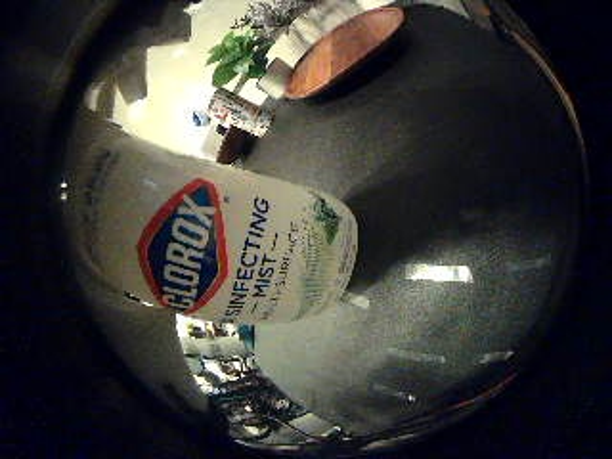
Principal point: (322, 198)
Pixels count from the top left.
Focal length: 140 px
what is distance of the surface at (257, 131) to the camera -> Approx. 35.2 cm.
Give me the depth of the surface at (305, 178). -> Approx. 18.9 cm.
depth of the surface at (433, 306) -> Approx. 6.4 cm.
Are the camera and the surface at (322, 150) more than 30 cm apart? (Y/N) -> N.
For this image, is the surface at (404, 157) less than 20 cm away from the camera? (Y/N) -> Y.
